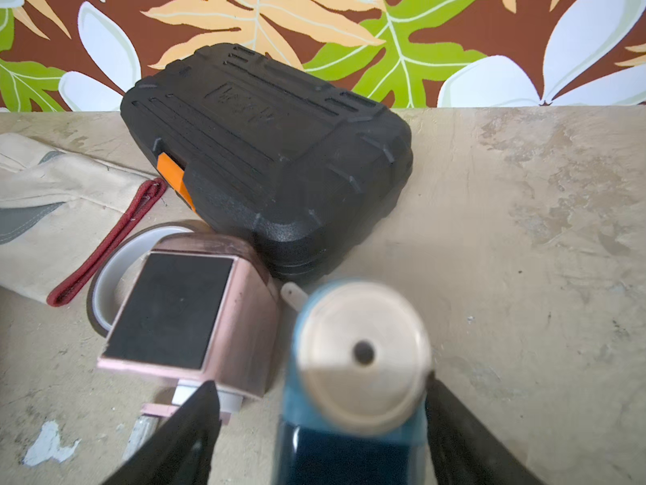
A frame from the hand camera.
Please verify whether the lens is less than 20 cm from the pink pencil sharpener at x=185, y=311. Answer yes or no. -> Yes.
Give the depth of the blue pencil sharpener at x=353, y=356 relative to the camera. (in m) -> Maybe 0.094 m.
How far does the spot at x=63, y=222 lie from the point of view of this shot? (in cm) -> Around 24.4 cm.
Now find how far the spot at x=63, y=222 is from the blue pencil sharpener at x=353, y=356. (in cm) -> Estimated: 29.4 cm.
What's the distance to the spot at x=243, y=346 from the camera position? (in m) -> I'd say 0.122 m.
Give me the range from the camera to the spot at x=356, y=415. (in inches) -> Looks like 3.5 in.
